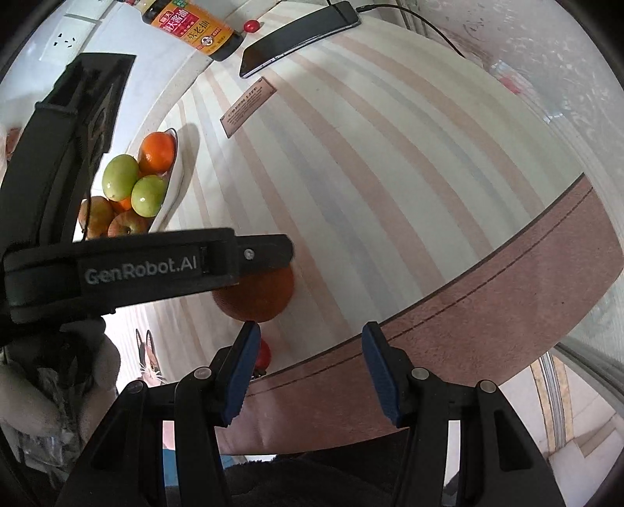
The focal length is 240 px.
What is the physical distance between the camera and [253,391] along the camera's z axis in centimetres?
18.8

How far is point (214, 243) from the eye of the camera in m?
0.095

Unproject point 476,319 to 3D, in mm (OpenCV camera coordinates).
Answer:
(95, 31, 110)

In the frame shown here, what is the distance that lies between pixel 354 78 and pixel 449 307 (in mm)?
187

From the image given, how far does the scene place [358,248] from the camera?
14.9 cm

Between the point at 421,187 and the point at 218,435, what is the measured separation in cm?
31.5

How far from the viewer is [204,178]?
23.9 cm

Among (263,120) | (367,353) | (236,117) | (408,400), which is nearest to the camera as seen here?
(408,400)

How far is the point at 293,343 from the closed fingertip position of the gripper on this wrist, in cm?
4.6

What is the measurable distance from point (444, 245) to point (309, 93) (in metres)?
0.169

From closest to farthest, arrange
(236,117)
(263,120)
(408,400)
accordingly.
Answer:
(408,400) < (263,120) < (236,117)

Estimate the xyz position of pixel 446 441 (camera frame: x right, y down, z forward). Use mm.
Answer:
(35, 45, 42)

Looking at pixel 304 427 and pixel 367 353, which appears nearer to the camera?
pixel 367 353

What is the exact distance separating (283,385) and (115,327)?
541 millimetres

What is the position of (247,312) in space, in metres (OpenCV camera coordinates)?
(-0.036, 0.027, 0.133)

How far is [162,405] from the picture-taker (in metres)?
0.061

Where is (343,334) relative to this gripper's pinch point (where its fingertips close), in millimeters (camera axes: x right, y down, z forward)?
(21, 8, 21)

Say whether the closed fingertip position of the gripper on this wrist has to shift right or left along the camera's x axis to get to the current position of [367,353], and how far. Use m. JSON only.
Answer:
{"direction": "right", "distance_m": 0.026}

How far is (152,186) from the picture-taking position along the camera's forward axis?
227mm

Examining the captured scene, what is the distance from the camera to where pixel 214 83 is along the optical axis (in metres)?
0.265

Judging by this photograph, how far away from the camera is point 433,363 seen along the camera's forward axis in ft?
0.395

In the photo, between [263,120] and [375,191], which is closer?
[375,191]

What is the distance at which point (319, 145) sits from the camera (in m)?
0.166

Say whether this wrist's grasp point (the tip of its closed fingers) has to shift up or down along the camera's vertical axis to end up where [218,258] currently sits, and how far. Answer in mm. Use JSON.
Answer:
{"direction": "up", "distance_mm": 40}

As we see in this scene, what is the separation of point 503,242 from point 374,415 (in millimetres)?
136

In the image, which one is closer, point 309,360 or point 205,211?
point 309,360

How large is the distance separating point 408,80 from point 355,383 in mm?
224
